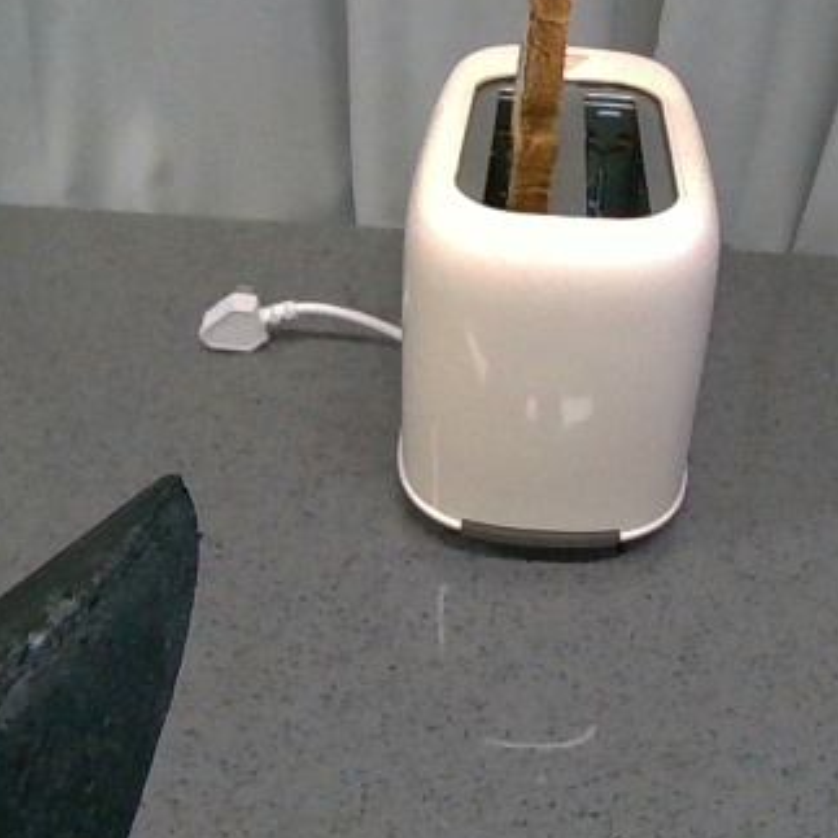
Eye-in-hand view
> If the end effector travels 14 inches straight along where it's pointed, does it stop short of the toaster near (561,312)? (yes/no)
No.
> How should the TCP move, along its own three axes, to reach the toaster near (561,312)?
0.2 inches to the right, then 4.9 inches down, then 10.5 inches forward.
